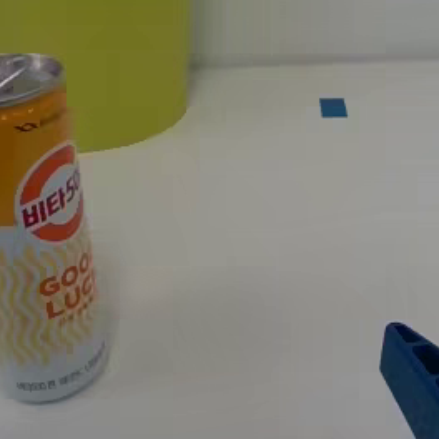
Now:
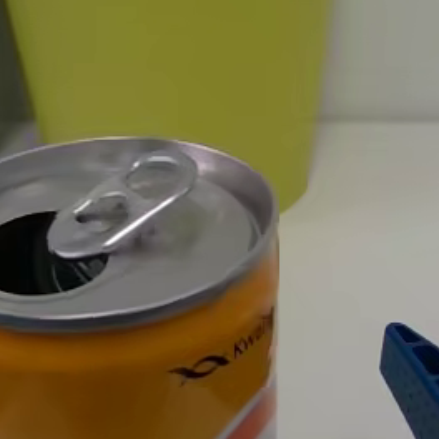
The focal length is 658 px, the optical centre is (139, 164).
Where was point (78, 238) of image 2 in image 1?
out of view
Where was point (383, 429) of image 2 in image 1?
[197, 244]
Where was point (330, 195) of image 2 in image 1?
[198, 119]
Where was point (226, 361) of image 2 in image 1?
[37, 126]
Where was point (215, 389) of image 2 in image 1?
[33, 138]
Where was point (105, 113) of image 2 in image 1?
hidden
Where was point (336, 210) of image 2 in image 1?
[200, 128]
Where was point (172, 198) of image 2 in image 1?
[20, 73]
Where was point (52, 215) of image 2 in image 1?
out of view
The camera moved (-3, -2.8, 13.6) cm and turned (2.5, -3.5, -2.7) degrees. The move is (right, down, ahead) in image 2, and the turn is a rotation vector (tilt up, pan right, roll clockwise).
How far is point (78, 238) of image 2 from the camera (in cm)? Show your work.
In image 1: out of view, so can't triangulate
Depth by eye ≈ 9.0 cm
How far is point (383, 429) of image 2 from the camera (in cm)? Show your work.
In image 1: (197, 244)
Lens distortion: small
With the camera's turn undone = (197, 244) rotated by (-2.5, 3.5, 2.7) degrees = (234, 278)
Disparity in y = 278 - 429 = -151 px
Pixels from centre = 278 - 164 = 114 px
Depth = (focal length × move down - pixels from centre × move ahead) / disparity = (658 × (-2.8) - 114 × 13.6) / (-151) = (-1842.4 - 1550.4) / (-151) = -3392.8 / (-151) = 22.5 cm
